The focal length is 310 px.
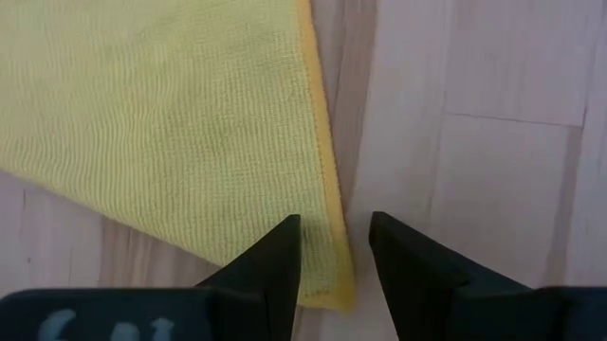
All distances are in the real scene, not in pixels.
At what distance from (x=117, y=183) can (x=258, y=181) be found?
0.05 metres

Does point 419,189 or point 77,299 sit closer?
point 77,299

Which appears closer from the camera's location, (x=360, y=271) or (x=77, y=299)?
(x=77, y=299)

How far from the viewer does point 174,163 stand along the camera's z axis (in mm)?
110

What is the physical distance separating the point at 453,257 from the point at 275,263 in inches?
1.62

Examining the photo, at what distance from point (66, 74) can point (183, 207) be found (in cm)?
7.4

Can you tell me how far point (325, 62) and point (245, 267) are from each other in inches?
2.85

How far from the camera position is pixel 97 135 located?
116mm

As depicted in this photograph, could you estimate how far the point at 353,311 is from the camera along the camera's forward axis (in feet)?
0.34

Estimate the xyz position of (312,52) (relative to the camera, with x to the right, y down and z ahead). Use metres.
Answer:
(0.002, -0.041, 0.105)

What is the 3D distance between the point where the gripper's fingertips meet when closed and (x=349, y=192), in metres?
0.02

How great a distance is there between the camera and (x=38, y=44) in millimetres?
125

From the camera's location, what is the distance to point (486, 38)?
0.10 metres

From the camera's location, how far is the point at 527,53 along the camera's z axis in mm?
95

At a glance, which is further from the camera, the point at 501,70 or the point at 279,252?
the point at 501,70

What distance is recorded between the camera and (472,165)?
97 mm

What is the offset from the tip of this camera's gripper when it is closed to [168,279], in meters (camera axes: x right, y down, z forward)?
(-0.061, 0.020, 0.004)

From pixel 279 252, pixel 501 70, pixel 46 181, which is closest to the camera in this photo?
pixel 279 252

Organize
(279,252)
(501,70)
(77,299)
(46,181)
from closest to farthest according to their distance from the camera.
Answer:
(77,299), (279,252), (501,70), (46,181)

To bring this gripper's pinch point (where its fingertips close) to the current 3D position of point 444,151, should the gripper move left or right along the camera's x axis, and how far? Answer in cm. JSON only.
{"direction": "right", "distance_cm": 3.4}

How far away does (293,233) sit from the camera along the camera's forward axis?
0.290 ft

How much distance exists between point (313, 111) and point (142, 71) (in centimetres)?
6.6

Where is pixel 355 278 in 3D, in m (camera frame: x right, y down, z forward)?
(0.016, 0.035, 0.102)

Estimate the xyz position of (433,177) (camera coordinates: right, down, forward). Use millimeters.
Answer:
(41, 1, 99)

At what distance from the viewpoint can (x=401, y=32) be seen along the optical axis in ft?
0.33

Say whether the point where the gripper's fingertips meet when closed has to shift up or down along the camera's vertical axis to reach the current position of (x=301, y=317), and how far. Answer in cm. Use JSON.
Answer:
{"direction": "down", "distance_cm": 3.1}

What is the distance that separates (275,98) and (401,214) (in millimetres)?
58
